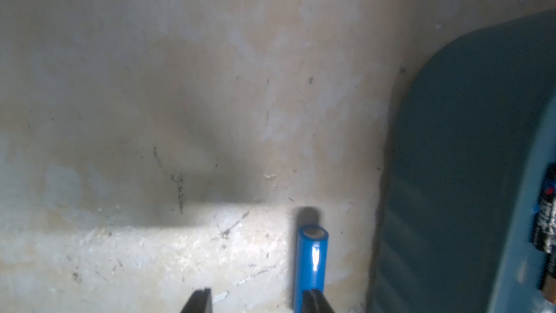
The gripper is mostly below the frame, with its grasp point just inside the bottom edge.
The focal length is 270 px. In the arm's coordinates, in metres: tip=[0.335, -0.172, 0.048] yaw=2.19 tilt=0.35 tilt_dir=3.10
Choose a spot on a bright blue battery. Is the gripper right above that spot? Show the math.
Bright blue battery: pixel (311, 234)
Spot straight below the gripper: (250, 249)
Gap right in the picture ≈ 0.027 m
Gap up in the picture ≈ 0.008 m
Picture right, in the arm's axes = (cos(yaw), sin(yaw)) = (cos(2.19), sin(2.19)) = (-0.580, 0.814)
Picture up, in the arm's axes = (-sin(yaw), cos(yaw)) = (-0.814, -0.580)
Move = gap right * picture right + gap up * picture up = 0.027 * (-0.580, 0.814) + 0.008 * (-0.814, -0.580) = (-0.022, 0.017) m
Goal = tip + move = (0.335, -0.172) + (-0.022, 0.017) = (0.313, -0.155) m
Length of the move = sqrt((-0.022)^2 + 0.017^2) = 0.028 m
Lined up (within 0.02 m)? 0.028 >= 0.02, so no
